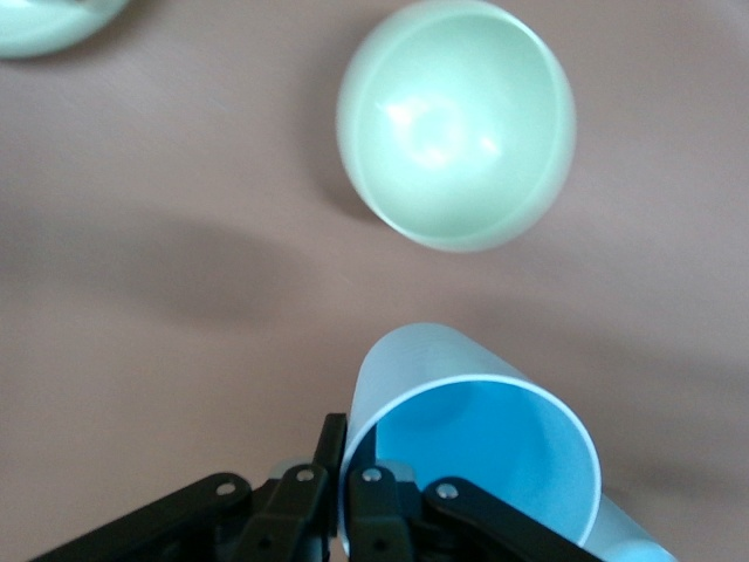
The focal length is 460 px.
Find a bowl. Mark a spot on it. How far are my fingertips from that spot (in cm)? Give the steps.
Where the fingertips would meet: pixel (349, 457), depth ≈ 16.4 cm
Bowl: pixel (457, 123), depth ≈ 29.9 cm
Forward = object depth - fingertip depth = 29.9 - 16.4 = 13.5 cm
Right of the fingertips ≈ 6.2 cm
Down from the fingertips ≈ -17.0 cm
Distance = √(forward² + right² + down²) = √(13.5² + 6.2² + (-17.0)²) = 22.6 cm
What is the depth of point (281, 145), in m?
0.30
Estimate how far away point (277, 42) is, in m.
0.28
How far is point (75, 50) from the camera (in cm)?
26.7
